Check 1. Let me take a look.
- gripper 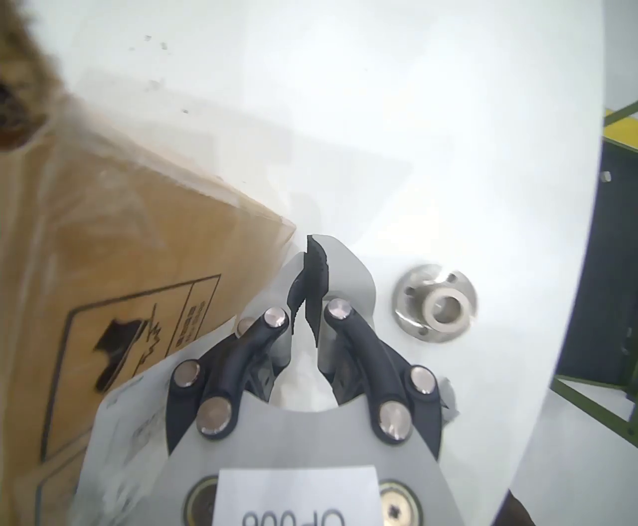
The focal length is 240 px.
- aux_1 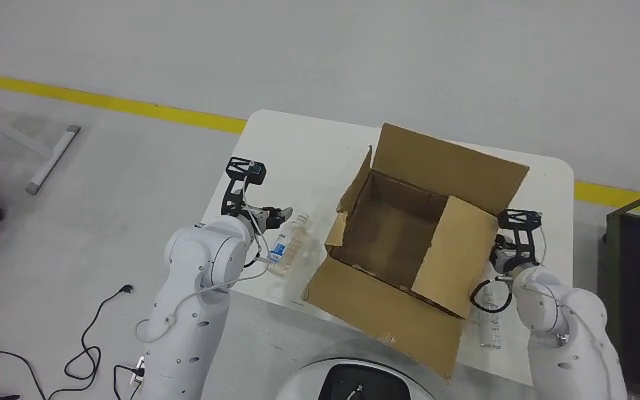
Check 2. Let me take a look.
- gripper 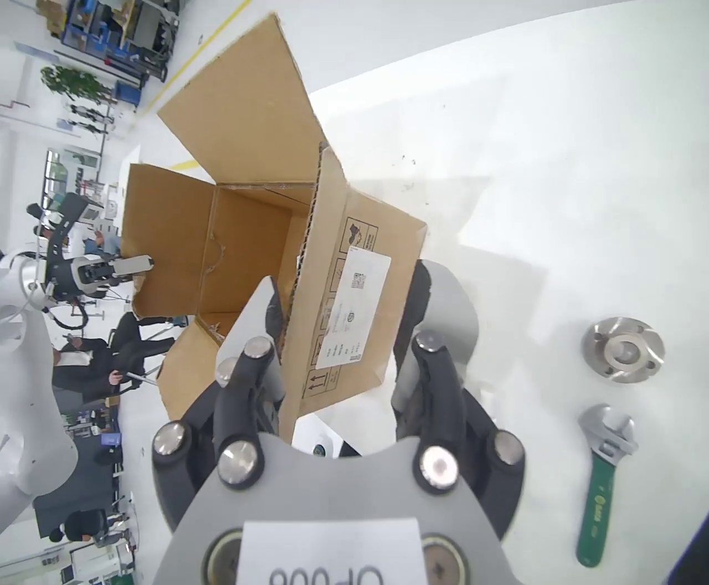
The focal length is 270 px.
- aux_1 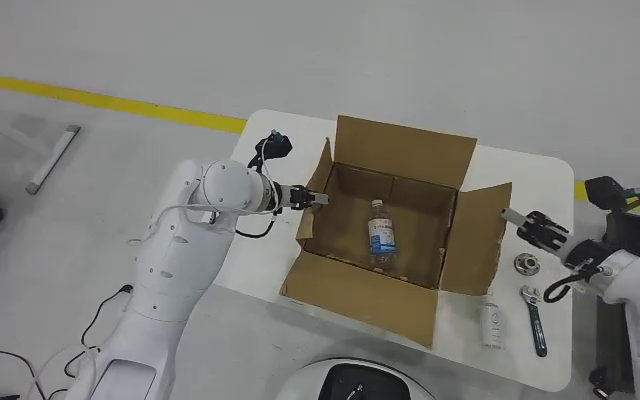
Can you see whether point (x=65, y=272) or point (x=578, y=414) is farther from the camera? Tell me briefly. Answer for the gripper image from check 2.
Point (x=65, y=272) is further.

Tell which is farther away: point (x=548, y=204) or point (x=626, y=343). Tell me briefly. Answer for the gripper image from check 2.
Point (x=548, y=204) sits farther back.

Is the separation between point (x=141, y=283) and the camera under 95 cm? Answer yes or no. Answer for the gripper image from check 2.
yes

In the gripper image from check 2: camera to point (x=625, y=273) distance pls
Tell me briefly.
Maybe 21.2 cm.

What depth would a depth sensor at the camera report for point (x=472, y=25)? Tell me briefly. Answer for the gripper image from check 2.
The camera is 92.4 cm from point (x=472, y=25).

